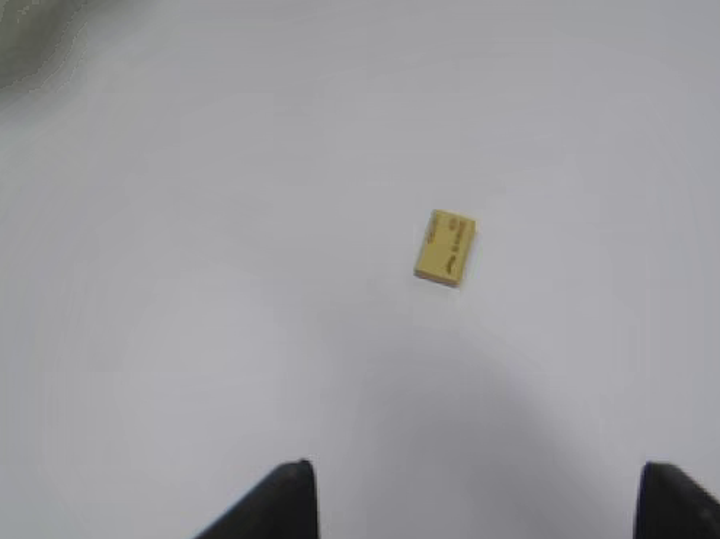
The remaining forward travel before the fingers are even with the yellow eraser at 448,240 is 8.6 in.
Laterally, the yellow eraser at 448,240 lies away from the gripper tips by 0.3 in to the left.
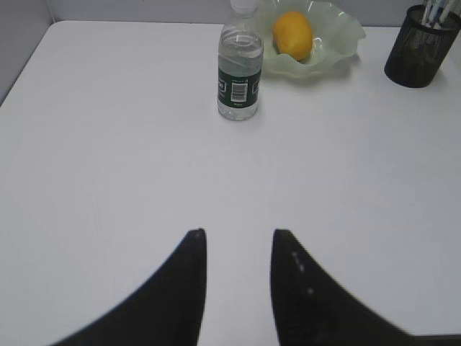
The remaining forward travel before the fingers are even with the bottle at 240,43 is 13.9 in.
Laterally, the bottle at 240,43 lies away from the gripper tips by 0.3 in to the right.
